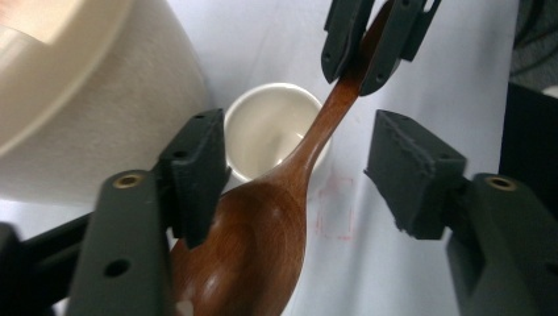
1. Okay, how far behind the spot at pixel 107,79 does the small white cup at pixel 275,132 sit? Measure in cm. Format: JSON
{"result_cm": 8.5}
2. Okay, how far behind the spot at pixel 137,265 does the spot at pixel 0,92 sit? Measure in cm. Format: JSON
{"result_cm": 4.7}
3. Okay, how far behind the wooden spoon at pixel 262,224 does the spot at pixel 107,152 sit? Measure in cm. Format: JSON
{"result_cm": 7.1}
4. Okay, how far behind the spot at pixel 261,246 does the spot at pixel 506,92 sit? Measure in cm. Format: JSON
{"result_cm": 12.3}
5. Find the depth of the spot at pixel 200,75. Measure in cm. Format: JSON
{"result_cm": 22.9}
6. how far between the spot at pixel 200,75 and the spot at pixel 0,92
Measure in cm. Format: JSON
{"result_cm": 14.2}
